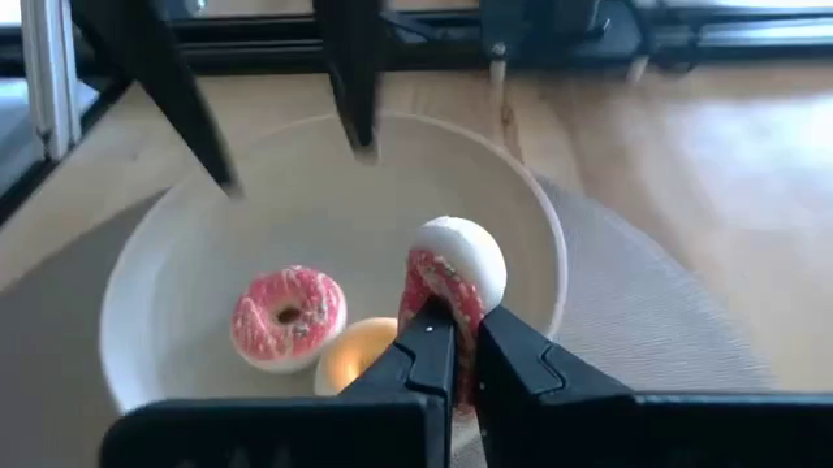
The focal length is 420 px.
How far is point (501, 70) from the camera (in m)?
0.338
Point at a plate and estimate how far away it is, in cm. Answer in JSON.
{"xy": [331, 212], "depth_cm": 24.6}
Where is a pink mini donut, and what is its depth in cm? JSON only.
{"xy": [290, 311], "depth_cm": 18.9}
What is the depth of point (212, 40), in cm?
39.5
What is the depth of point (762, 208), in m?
0.245
